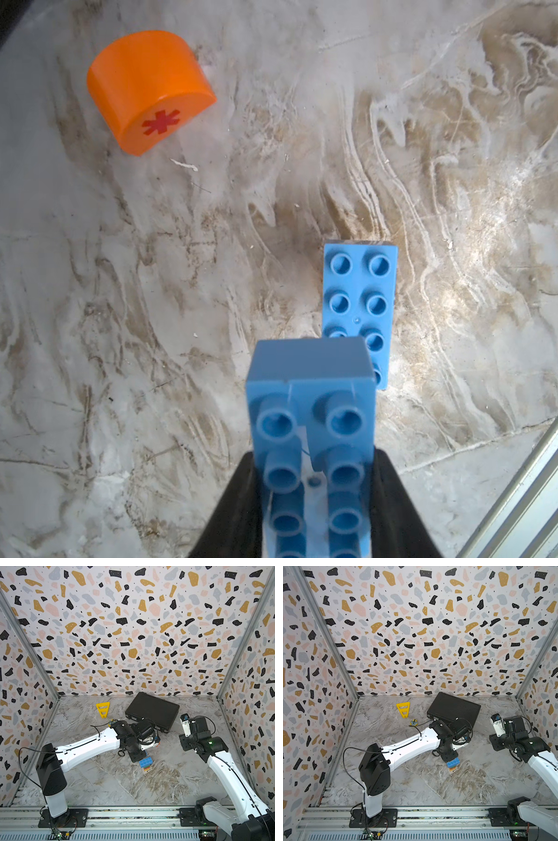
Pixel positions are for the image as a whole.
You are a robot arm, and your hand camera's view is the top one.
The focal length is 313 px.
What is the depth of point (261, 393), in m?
0.077
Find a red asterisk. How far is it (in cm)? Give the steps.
Location: (161, 122)
Edge pixels: (142, 124), (179, 120)
Size in the image = sqrt((179 - 142)^2 + (124 - 120)^2) = 37 px
Actual size: about 2.1 cm
Distance = focal length * actual size / size in the image = 313 * 2.1 / 37 = 17.8 cm
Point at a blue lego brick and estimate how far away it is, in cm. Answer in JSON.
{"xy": [312, 386], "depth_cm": 7.6}
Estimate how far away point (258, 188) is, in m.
0.205
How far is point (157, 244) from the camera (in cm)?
21.8
